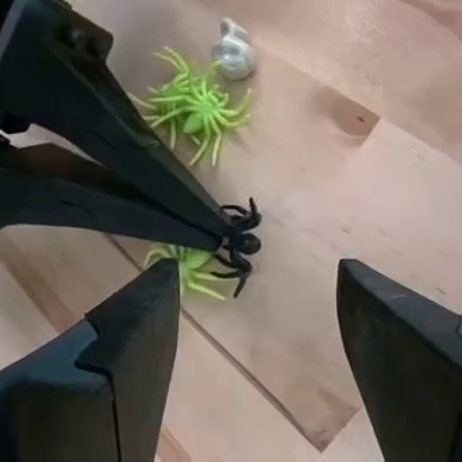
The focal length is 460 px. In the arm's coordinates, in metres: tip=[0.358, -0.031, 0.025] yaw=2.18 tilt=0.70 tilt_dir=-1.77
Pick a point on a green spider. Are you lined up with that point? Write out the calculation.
Green spider: pixel (191, 258)
Spot straight below the gripper: (309, 279)
Gap right in the picture: about -0.039 m
Gap up in the picture: about 0.005 m
Picture right, in the arm's axes = (cos(yaw), sin(yaw)) = (cos(2.18), sin(2.18)) = (-0.572, 0.820)
Picture up, in the arm's axes = (-sin(yaw), cos(yaw)) = (-0.820, -0.572)
Move = gap right * picture right + gap up * picture up = -0.039 * (-0.572, 0.820) + 0.005 * (-0.820, -0.572) = (0.018, -0.035) m
Goal = tip + move = (0.358, -0.031) + (0.018, -0.035) = (0.376, -0.066) m
Length of the move = sqrt(0.018^2 + (-0.035)^2) = 0.039 m
Lined up (within 0.02 m)? 0.039 >= 0.02, so no
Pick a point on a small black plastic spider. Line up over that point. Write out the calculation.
Small black plastic spider: pixel (242, 244)
Spot straight below the gripper: (309, 279)
Gap right in the picture: about -0.021 m
Gap up in the picture: about 0.011 m
Picture right, in the arm's axes = (cos(yaw), sin(yaw)) = (cos(2.18), sin(2.18)) = (-0.572, 0.820)
Picture up, in the arm's axes = (-sin(yaw), cos(yaw)) = (-0.820, -0.572)
Move = gap right * picture right + gap up * picture up = -0.021 * (-0.572, 0.820) + 0.011 * (-0.820, -0.572) = (0.003, -0.024) m
Goal = tip + move = (0.358, -0.031) + (0.003, -0.024) = (0.361, -0.055) m
Length of the move = sqrt(0.003^2 + (-0.024)^2) = 0.024 m
Already lined up (within 0.02 m)? 0.024 >= 0.02, so no
